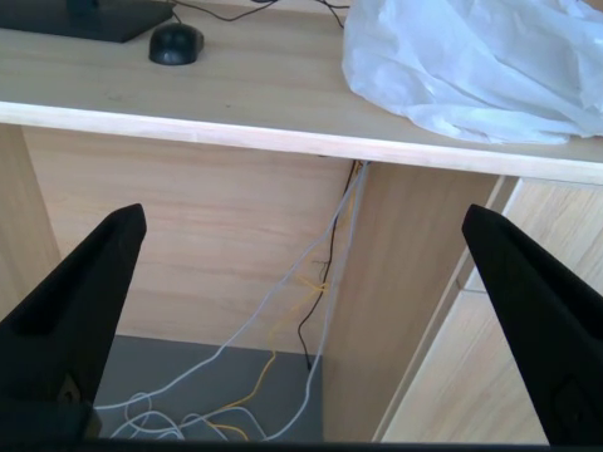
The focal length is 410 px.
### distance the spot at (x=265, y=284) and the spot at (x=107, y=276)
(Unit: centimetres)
approx 95.0 centimetres

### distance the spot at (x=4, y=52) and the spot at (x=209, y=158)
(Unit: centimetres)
approx 44.9 centimetres

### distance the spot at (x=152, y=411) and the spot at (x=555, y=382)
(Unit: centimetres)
approx 111.9 centimetres

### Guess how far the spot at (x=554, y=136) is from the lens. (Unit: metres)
Roughly 0.337 metres.

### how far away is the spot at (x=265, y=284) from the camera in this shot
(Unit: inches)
40.8 inches or so.

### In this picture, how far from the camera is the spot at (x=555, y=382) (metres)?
0.087 metres or so.

